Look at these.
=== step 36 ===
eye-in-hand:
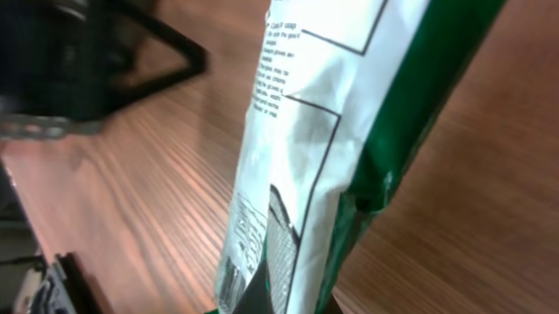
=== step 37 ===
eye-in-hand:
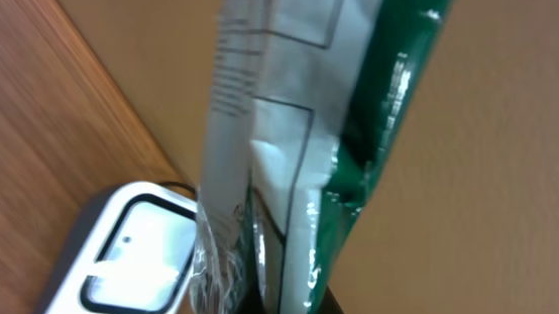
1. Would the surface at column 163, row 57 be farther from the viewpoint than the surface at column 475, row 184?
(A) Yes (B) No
(A)
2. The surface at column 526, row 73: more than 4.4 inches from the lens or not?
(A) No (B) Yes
(B)
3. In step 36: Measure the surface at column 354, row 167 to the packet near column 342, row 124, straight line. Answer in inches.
0.4 inches
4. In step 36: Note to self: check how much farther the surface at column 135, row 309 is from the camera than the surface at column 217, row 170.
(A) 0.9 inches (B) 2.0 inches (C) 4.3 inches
(B)
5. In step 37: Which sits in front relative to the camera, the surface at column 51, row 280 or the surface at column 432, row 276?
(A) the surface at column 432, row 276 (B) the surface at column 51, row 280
(B)
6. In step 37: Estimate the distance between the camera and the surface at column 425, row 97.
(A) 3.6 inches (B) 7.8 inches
(B)
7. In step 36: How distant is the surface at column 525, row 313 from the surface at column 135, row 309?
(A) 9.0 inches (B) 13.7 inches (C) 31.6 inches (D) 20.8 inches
(B)
